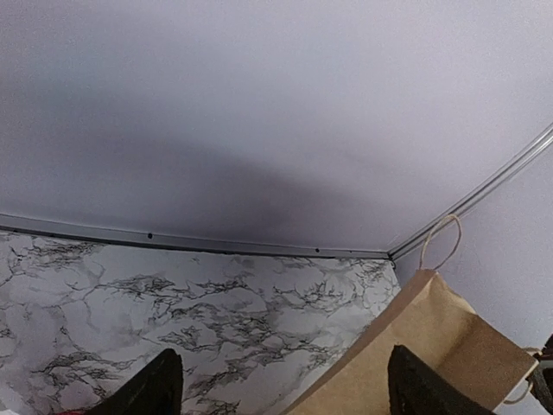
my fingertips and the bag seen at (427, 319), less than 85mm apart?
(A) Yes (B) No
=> (B) No
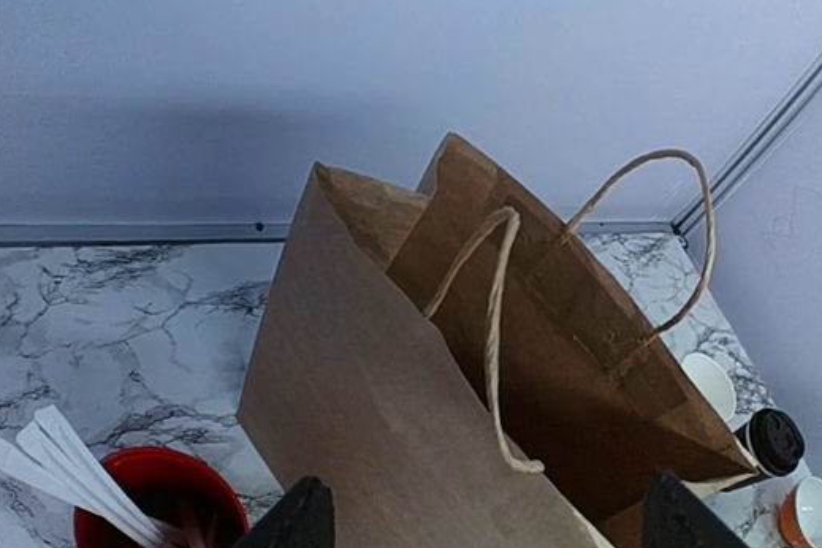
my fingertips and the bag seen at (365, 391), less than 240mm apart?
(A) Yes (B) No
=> (A) Yes
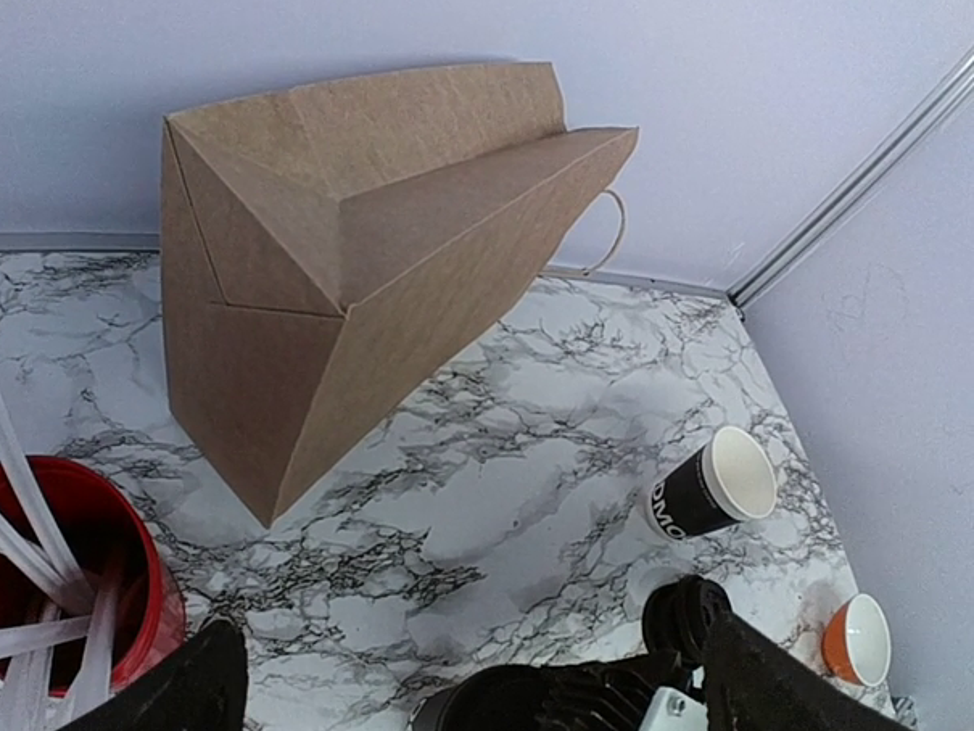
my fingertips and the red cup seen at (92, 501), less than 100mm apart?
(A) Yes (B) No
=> (B) No
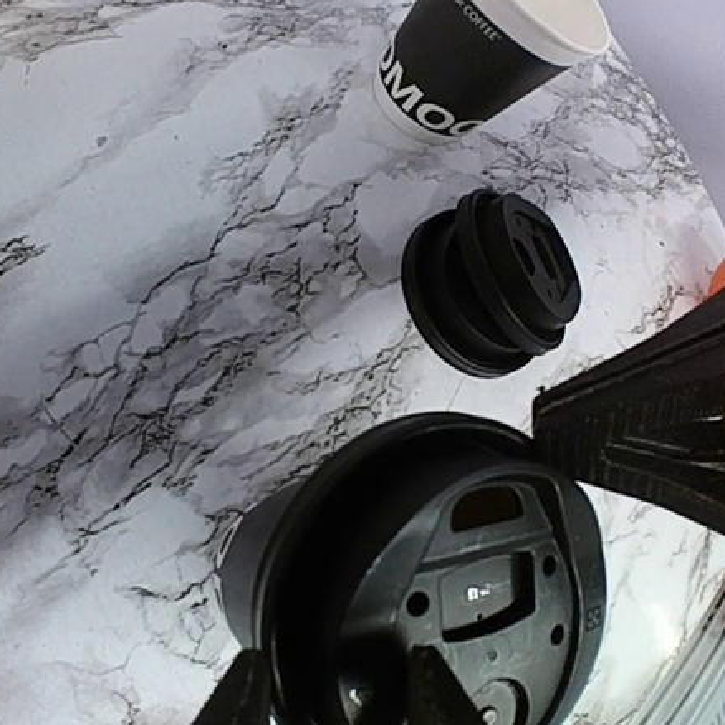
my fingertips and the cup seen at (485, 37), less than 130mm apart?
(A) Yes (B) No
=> (B) No
